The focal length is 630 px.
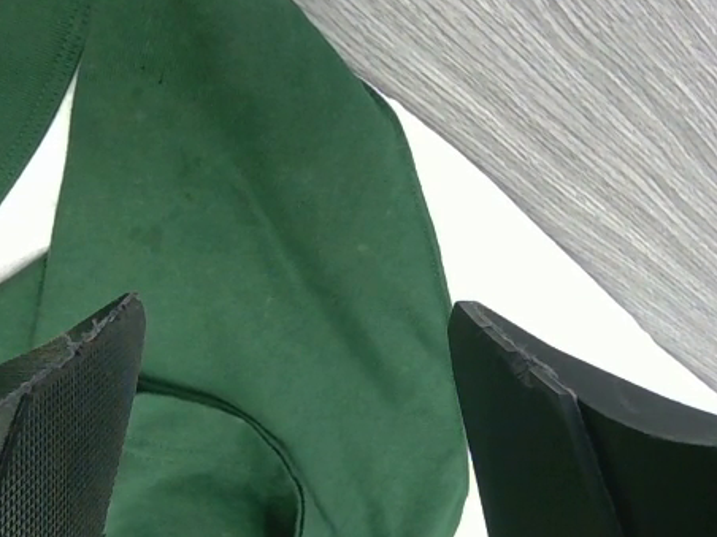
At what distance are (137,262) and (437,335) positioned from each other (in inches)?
4.58

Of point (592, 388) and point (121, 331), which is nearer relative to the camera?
point (592, 388)

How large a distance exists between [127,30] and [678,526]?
0.568ft

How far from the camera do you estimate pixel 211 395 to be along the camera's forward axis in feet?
0.76

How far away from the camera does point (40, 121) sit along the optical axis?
0.17 meters

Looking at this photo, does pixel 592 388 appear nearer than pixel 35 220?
Yes

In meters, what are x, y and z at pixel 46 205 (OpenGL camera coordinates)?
(-0.097, 0.020, -0.185)

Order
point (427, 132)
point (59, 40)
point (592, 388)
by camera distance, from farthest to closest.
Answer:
1. point (427, 132)
2. point (59, 40)
3. point (592, 388)

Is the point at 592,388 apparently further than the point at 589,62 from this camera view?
No

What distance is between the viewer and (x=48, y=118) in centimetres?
17.5

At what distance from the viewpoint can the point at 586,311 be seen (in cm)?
31.3

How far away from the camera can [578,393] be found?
91mm

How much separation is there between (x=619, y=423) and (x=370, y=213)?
142 millimetres

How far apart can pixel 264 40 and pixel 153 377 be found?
12.2cm

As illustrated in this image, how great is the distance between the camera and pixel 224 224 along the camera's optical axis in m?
0.21

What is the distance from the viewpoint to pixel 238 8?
0.17 meters

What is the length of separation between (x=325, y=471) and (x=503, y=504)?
0.16 m

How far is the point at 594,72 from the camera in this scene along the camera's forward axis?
25.1cm

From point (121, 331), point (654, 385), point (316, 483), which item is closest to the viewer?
point (121, 331)

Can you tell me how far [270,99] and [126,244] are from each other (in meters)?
0.07

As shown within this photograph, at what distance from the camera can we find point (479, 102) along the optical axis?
0.772 ft

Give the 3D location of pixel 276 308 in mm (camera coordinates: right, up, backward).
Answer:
(-30, -14, -228)

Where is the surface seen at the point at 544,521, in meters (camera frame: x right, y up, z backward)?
(0.028, -0.038, -0.098)
